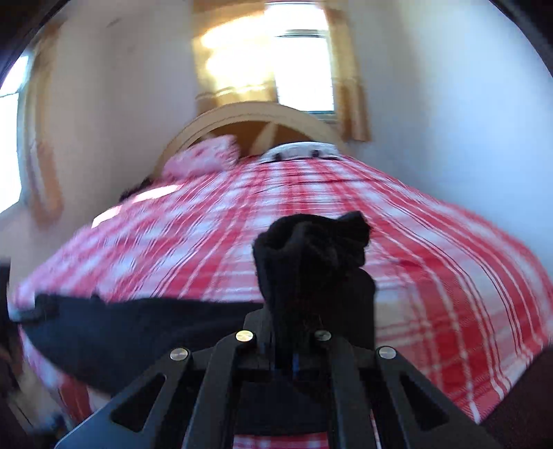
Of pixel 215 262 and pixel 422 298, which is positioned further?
pixel 215 262

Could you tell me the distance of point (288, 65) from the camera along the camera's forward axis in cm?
150.2

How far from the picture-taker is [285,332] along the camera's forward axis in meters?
0.088

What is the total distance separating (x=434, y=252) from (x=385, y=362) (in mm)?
306

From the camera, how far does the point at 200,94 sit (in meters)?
1.542

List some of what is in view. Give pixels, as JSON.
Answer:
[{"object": "pants", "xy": [311, 249]}]

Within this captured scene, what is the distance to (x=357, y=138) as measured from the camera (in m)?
1.639

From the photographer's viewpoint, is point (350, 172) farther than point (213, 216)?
Yes

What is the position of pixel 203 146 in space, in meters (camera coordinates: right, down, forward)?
(-0.524, -0.617, 1.316)

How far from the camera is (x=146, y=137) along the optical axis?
1.539 m

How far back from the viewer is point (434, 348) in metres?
0.145

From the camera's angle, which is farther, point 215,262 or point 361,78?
point 361,78

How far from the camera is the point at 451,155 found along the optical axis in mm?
1075

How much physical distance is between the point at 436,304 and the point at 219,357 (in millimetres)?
244

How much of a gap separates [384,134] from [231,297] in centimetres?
205.3

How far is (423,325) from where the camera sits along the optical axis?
173 mm

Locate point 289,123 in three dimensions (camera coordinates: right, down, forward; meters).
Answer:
(0.083, -0.953, 1.623)

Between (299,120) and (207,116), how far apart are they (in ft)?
2.578
